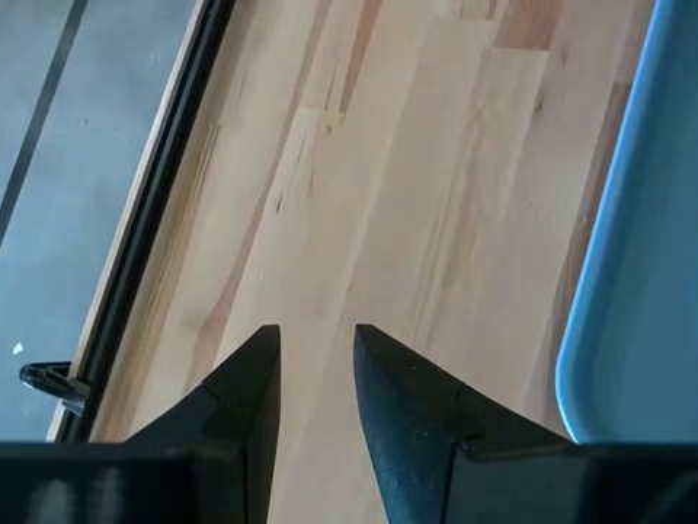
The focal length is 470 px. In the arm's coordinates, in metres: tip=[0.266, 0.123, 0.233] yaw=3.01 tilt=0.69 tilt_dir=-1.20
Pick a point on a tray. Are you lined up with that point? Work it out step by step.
Tray: pixel (649, 358)
Where the gripper would land if lowered straight down: (426, 370)
Gap right in the image ~ 0.131 m
Gap up in the image ~ 0.005 m
Image right, in the arm's axes = (cos(yaw), sin(yaw)) = (cos(3.01), sin(3.01)) = (-0.991, 0.131)
Image up, in the arm's axes = (-sin(yaw), cos(yaw)) = (-0.131, -0.991)
Move = gap right * image right + gap up * image up = 0.131 * (-0.991, 0.131) + 0.005 * (-0.131, -0.991) = (-0.130, 0.012) m
Target = tip + move = (0.266, 0.123) + (-0.130, 0.012) = (0.136, 0.135) m
Distance to move = sqrt((-0.130)**2 + 0.012**2) = 0.131 m
Lined up (within 0.02 m)? 0.131 >= 0.02, so no
